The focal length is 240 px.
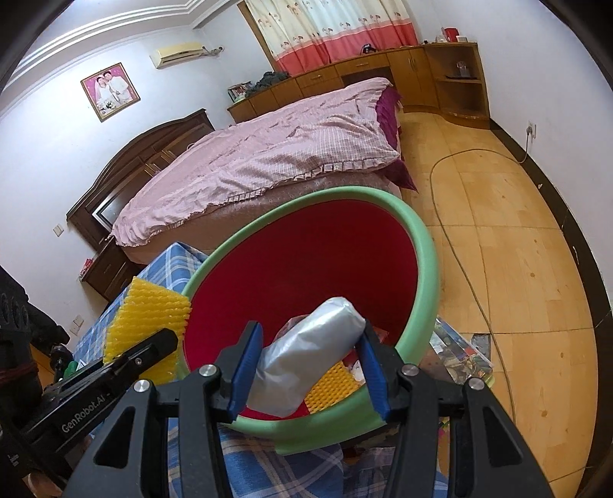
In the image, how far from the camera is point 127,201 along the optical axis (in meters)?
1.63

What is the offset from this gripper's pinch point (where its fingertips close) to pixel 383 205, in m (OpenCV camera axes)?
(0.065, -0.089, 0.062)

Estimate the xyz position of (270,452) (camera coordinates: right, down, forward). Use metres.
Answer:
(-0.031, 0.154, 0.149)

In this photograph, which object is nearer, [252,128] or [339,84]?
[252,128]

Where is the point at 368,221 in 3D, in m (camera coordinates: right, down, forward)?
(0.061, -0.045, 0.228)

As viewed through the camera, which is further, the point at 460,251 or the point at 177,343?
the point at 460,251

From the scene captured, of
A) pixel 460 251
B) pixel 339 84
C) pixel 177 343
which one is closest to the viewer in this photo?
pixel 177 343

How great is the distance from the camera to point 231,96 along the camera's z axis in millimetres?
2739

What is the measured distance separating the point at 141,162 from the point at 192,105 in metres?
1.13

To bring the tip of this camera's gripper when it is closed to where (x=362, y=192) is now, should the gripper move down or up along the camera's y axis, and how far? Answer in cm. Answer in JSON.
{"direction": "up", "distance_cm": 10.6}

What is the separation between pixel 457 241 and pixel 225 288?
90.3 centimetres

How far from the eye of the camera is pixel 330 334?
0.10 m

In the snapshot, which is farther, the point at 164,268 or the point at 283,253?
the point at 164,268

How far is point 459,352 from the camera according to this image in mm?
290

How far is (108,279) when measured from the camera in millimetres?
1347

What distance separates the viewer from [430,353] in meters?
0.31

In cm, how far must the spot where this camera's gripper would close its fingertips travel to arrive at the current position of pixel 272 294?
18.9

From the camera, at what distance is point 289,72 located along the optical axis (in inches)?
89.23

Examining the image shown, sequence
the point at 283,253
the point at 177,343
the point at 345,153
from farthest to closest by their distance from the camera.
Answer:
1. the point at 345,153
2. the point at 283,253
3. the point at 177,343

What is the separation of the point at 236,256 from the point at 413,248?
20.1 cm

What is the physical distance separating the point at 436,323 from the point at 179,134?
293.5 cm

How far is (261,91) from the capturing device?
2.42 m

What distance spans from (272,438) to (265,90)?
3364 millimetres

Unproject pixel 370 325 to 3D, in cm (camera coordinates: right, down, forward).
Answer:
(2.9, 2.8, 10.5)

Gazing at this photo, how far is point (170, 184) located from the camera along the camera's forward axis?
4.918ft

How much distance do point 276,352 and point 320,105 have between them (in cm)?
141.6

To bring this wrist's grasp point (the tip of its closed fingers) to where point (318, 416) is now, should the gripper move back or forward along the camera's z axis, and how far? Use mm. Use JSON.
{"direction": "back", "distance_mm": 21}
